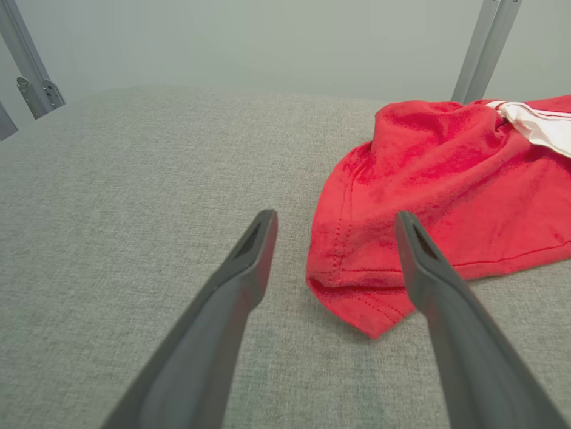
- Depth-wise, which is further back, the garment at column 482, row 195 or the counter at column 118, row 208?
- The counter.
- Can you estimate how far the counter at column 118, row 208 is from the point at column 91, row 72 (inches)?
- Around 27.4 inches.
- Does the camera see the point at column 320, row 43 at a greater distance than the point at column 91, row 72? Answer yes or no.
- No.
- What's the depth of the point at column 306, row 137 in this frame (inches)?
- Around 11.1 inches.
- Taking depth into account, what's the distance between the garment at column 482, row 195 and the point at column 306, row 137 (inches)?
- Around 6.3 inches.
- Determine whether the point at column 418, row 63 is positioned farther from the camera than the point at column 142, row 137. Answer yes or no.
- Yes.
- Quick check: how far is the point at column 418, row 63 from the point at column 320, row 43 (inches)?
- Around 8.4 inches.
